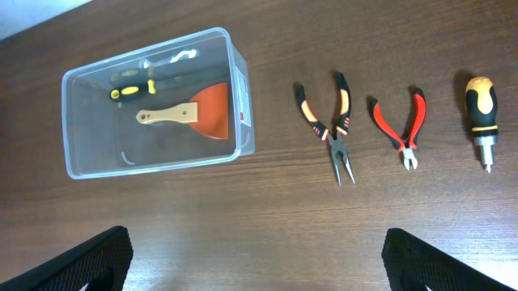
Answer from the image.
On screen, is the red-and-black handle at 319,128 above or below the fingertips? above
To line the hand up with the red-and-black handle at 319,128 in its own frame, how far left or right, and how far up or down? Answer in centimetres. right: 9.1 centimeters, down: 6.9 centimeters
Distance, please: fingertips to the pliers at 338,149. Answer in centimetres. 31.7 centimeters
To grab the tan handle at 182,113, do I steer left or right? left
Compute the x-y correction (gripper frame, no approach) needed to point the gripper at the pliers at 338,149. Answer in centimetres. right: 11.9 centimeters, down: 9.6 centimeters
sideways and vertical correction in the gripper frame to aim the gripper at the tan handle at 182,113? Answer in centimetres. left: 13.3 centimeters, down: 7.0 centimeters
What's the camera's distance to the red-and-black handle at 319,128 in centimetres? 39.2 centimeters
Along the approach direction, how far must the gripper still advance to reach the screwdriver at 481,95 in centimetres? 24.7 centimeters
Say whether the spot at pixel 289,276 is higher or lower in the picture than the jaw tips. lower
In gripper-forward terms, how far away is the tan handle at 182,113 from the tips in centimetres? 37.0 centimeters
